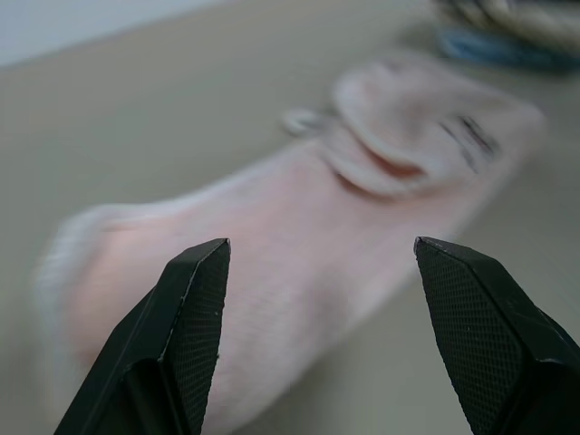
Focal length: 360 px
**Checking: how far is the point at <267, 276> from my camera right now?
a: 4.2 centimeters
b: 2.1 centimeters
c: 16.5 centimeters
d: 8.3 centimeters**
c: 16.5 centimeters

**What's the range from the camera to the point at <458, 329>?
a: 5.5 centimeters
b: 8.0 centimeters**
b: 8.0 centimeters

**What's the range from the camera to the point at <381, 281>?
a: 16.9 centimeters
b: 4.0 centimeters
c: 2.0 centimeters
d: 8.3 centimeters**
a: 16.9 centimeters

